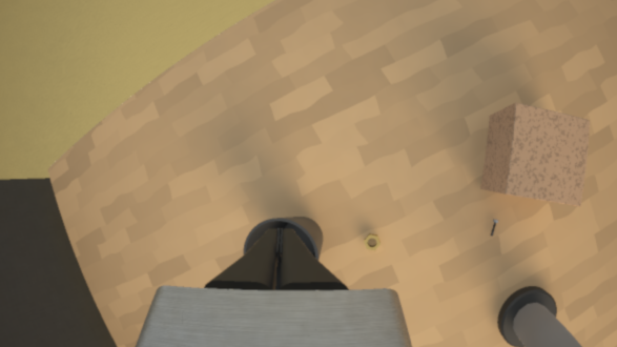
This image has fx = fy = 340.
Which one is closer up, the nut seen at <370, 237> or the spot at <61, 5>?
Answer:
nut seen at <370, 237>
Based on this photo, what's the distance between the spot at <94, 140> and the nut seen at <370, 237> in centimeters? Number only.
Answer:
49.8
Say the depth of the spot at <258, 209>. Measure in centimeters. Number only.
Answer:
47.3
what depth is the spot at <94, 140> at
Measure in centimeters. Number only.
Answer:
53.7
